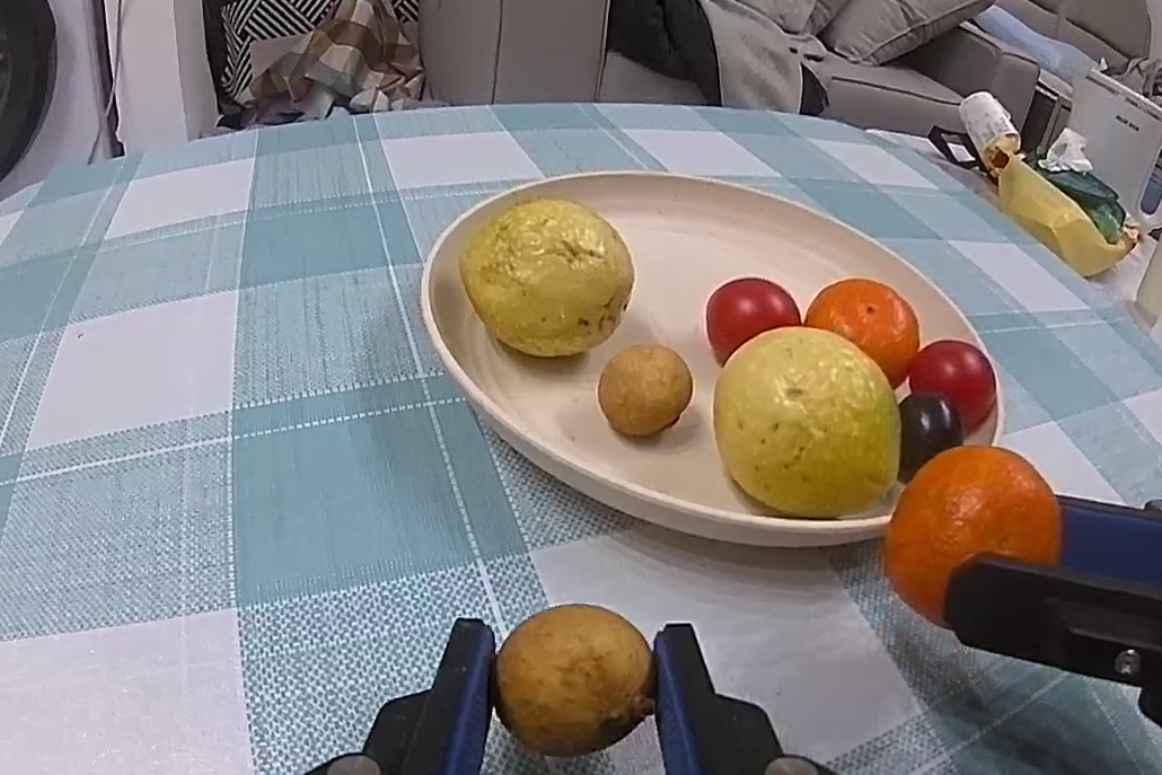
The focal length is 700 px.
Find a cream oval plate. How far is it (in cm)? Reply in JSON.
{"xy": [705, 207], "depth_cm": 28.7}
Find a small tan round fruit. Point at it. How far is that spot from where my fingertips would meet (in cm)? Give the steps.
Where the fingertips would meet: at (569, 642), depth: about 13.1 cm
Small tan round fruit: at (645, 389), depth: about 18.5 cm
Ahead = object depth - fingertip depth = 18.5 - 13.1 = 5.4 cm
Right of the fingertips: about 2.0 cm
Down from the fingertips: about -5.4 cm
Total distance = sqrt(ahead^2 + right^2 + down^2) = sqrt(5.4^2 + 2.0^2 + (-5.4)^2) = 7.9 cm
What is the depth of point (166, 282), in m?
0.243
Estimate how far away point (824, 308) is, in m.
0.210
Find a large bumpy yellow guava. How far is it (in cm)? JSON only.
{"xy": [547, 276], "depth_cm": 18.9}
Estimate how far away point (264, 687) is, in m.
0.138
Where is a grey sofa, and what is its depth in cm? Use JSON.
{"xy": [885, 95], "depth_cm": 117.0}
